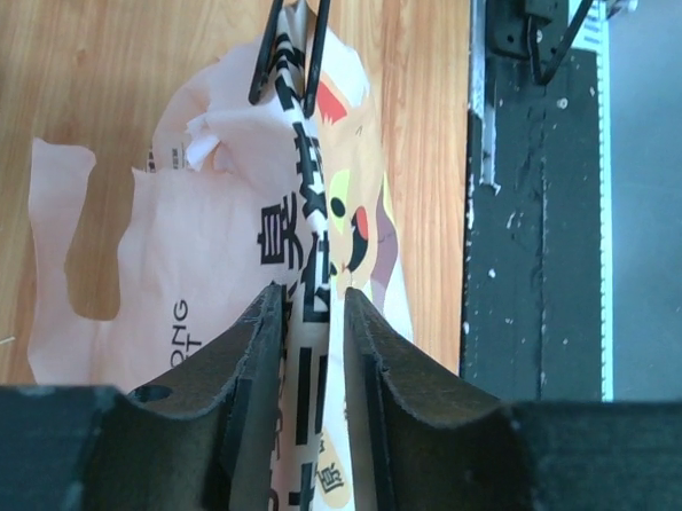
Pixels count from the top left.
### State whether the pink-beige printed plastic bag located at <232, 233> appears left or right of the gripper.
Left

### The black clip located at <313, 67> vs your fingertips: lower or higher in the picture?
Higher

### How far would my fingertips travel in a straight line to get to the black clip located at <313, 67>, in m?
Around 0.069 m

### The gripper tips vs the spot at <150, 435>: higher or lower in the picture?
Higher

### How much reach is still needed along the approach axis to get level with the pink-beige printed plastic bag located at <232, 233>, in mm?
Around 24 mm

